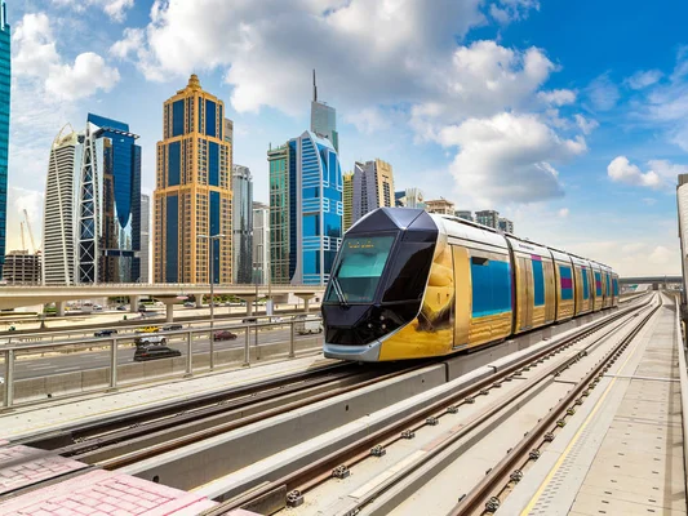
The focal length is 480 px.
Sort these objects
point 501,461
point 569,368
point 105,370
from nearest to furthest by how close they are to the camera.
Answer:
1. point 501,461
2. point 105,370
3. point 569,368

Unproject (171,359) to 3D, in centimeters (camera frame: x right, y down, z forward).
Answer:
(-400, 235, 1129)

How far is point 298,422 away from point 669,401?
25.7 feet

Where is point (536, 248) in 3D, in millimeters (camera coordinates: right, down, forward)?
(8381, -414, 20863)

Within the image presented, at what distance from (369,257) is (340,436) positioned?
5224 millimetres

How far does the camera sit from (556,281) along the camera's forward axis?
23.1m

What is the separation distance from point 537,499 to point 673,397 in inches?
271

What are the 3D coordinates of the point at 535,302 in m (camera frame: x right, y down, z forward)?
(7.72, 1.80, 19.34)

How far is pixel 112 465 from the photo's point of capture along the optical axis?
5941 mm

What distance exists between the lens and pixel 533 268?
763 inches

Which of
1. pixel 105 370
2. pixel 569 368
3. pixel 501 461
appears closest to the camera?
pixel 501 461

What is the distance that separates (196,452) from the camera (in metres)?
6.21

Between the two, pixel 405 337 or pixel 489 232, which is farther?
pixel 489 232

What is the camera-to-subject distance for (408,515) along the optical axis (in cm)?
548

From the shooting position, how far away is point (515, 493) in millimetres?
5696

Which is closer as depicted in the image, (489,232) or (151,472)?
(151,472)

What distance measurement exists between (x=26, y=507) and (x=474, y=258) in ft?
37.9

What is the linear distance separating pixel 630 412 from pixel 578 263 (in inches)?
851

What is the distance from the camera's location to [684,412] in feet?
20.2

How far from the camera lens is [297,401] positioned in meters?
9.21

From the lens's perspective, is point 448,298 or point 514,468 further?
point 448,298

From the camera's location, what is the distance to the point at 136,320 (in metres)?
67.2

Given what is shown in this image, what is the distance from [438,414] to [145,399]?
18.4ft
